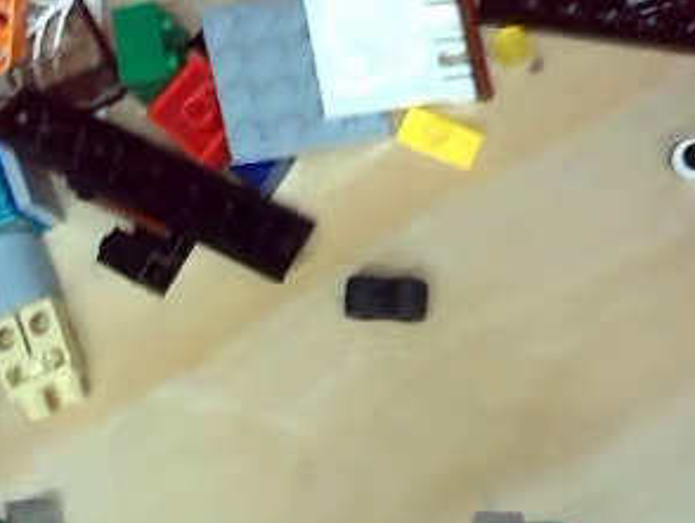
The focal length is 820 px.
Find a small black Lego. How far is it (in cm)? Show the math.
Pixel: (384, 294)
Edge pixels: (343, 294), (428, 299)
Size in the image = sqrt((428 - 343)^2 + (299 - 294)^2) = 85 px
Real size ≈ 2.3 cm
Depth = focal length * real size / size in the image = 820 * 2.3 / 85 = 22.2 cm
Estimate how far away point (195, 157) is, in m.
0.225
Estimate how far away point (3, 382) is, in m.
0.227
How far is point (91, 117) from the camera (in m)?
0.227
